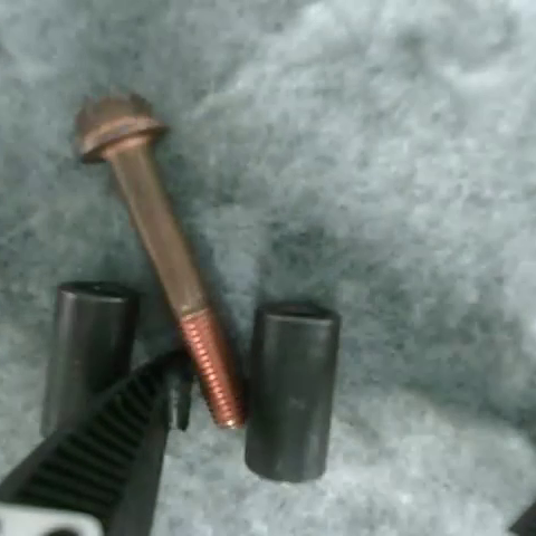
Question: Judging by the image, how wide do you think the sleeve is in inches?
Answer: Roughly 0.7 in

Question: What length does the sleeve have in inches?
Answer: Roughly 1.5 in

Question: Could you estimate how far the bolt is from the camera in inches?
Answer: Roughly 4.2 in

